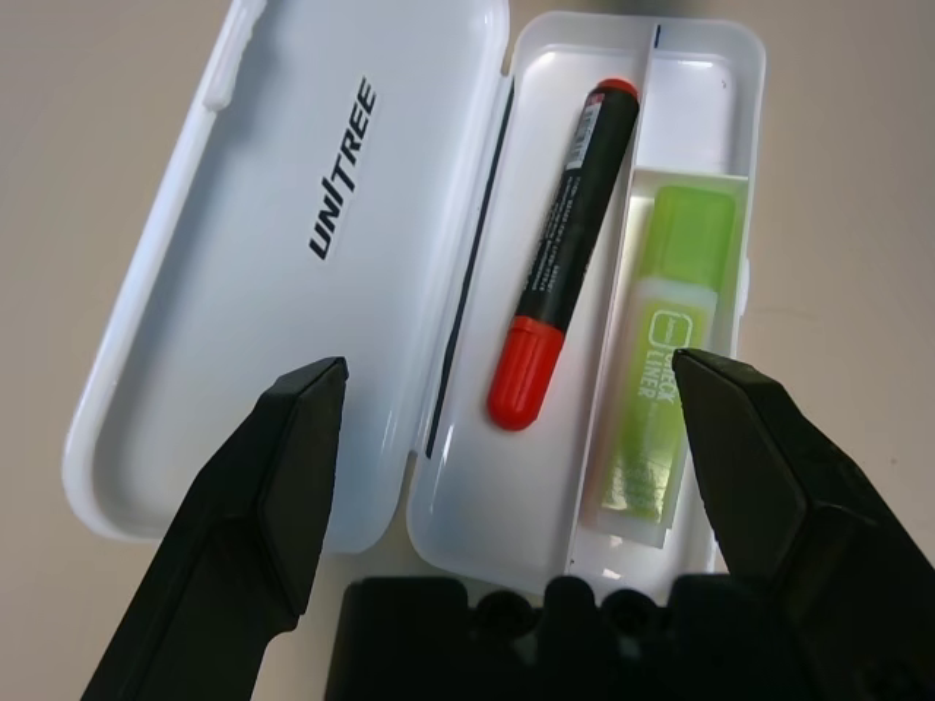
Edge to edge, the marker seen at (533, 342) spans 0.6 in.
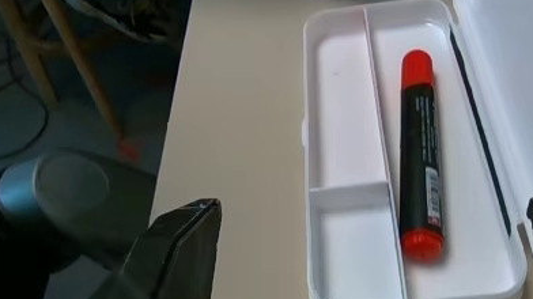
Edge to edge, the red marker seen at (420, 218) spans 0.6 in.
